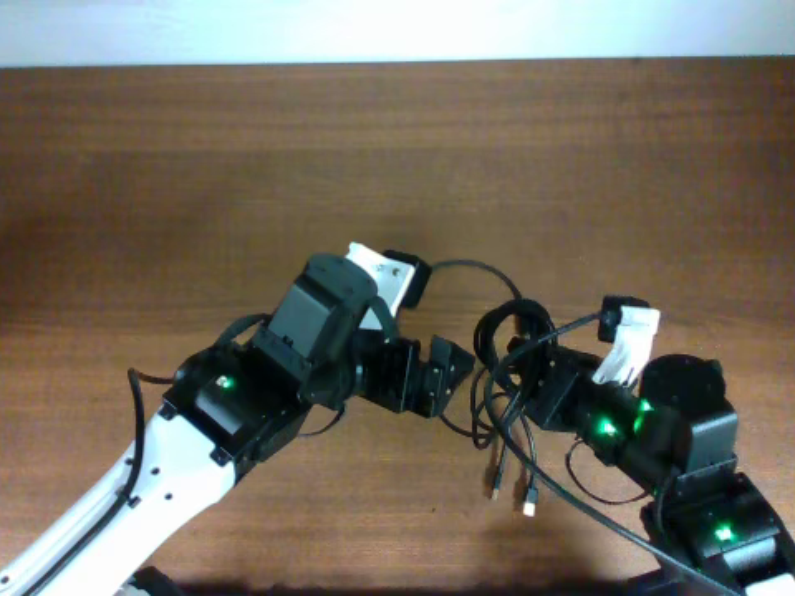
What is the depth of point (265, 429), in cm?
50.1
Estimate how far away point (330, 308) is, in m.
0.512
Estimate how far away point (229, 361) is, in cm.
52.5
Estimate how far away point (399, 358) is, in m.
0.623
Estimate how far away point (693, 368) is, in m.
0.553
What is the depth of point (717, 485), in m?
0.566
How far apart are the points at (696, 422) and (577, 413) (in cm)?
13.4
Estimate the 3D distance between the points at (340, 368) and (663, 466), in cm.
26.0
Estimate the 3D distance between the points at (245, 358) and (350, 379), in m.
0.092
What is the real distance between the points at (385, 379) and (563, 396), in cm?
15.0
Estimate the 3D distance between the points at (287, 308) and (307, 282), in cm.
2.5
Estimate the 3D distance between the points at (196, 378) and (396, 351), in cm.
18.3
